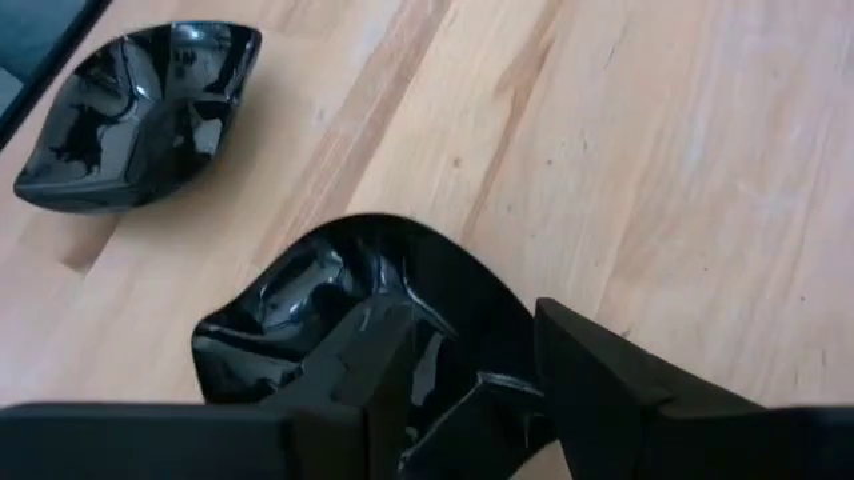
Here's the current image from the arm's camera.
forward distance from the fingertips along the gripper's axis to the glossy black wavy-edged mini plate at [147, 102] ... 0.079m.
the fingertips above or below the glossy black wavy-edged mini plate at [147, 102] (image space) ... Below.
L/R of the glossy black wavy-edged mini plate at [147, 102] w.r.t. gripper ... Left.
